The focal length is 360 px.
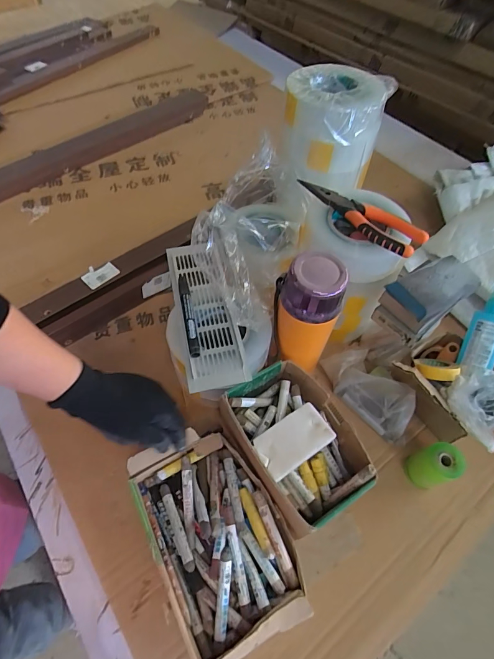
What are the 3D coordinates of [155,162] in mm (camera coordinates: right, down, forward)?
(-236, -429, 914)

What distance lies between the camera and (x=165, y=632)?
0.410 m

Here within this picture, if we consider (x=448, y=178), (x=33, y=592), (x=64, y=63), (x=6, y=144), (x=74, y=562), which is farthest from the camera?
(x=64, y=63)

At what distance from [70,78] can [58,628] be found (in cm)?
145.2

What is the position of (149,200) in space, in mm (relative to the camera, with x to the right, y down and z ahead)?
(-233, -308, 852)

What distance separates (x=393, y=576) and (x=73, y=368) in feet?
1.509

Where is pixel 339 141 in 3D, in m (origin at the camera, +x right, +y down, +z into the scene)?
(0.134, -0.272, 0.515)

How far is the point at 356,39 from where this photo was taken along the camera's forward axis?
1639mm

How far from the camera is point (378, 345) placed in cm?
58.9

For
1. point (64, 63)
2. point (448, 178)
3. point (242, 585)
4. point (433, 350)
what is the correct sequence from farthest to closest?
point (64, 63), point (448, 178), point (433, 350), point (242, 585)

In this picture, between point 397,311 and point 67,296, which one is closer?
point 397,311

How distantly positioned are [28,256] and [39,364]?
0.533m

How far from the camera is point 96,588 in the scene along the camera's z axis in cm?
43.4

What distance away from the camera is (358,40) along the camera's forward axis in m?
1.642

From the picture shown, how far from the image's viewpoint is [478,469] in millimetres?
517

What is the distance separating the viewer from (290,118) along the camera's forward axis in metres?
0.536

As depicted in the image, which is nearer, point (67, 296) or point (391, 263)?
point (391, 263)

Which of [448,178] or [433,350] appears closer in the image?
[433,350]

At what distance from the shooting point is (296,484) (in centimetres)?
44.4

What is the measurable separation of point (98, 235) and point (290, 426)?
23.73 inches

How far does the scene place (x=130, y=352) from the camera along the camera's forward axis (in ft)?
2.003

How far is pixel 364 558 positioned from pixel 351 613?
0.062 m

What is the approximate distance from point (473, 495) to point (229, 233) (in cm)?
49.8
